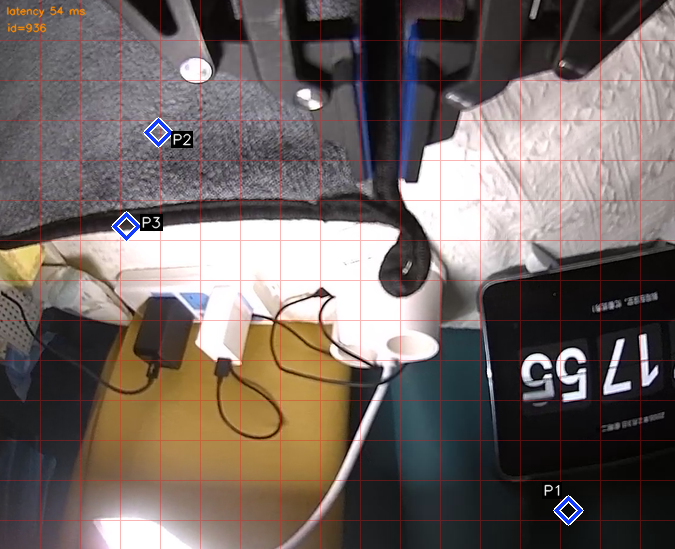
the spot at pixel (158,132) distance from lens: 128 mm.
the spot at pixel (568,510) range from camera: 232 mm.
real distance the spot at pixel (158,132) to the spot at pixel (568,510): 400 mm.
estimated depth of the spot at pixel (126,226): 163 mm.
